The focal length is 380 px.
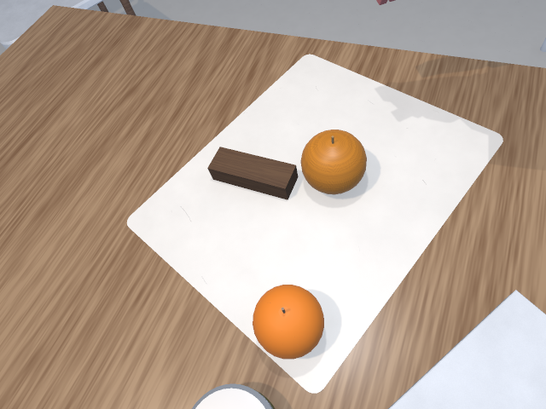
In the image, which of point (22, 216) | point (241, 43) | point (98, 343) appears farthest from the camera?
point (241, 43)

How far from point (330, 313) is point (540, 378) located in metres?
0.182

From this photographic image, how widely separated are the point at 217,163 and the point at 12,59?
53.8cm

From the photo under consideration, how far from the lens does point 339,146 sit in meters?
0.414

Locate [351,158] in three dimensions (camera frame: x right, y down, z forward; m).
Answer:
(0.085, -0.049, 0.412)

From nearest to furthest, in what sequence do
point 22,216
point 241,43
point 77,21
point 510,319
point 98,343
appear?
point 510,319 → point 98,343 → point 22,216 → point 241,43 → point 77,21

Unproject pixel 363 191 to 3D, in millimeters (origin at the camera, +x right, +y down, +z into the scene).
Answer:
(110, -16, 461)

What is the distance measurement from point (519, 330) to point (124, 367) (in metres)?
0.382

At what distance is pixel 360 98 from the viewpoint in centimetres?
53.9

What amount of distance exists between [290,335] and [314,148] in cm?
20.0

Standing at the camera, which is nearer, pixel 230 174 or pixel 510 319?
pixel 510 319

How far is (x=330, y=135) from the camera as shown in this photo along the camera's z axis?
42.5cm

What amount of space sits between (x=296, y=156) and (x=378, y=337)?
244mm

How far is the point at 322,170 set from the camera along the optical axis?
415 mm

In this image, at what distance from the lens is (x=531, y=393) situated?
0.313 meters

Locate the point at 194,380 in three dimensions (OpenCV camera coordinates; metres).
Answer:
(-0.078, 0.175, 0.380)

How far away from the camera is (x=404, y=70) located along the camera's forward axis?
0.554 m

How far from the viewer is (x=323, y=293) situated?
0.405 meters

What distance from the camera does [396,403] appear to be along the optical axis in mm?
324

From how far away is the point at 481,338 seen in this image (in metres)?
0.339

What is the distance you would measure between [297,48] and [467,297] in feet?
1.457

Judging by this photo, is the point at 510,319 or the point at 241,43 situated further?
the point at 241,43

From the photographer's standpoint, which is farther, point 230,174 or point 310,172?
point 230,174
